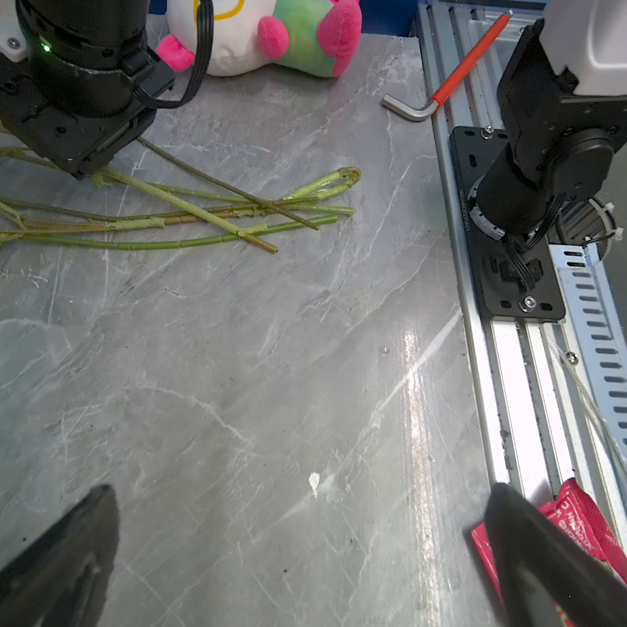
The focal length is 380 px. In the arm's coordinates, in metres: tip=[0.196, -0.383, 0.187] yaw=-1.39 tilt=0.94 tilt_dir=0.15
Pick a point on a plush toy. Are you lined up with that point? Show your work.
Plush toy: at (278, 23)
Spot straight below the gripper: (288, 503)
Error right in the image ≈ -0.013 m
Error up in the image ≈ 0.372 m
Image right, in the arm's axes = (cos(yaw), sin(yaw)) = (cos(-1.39), sin(-1.39)) = (0.180, -0.984)
Image up, in the arm's axes = (-sin(yaw), cos(yaw)) = (0.984, 0.180)
Move = error right · image right + error up · image up = -0.013 · (0.180, -0.984) + 0.372 · (0.984, 0.180) = (0.364, 0.080) m
Target = tip + move = (0.196, -0.383) + (0.364, 0.080) = (0.560, -0.303) m
Length of the move = √(0.364² + 0.080²) = 0.373 m
Lined up (within 0.02 m)? 0.373 ≥ 0.02, so no
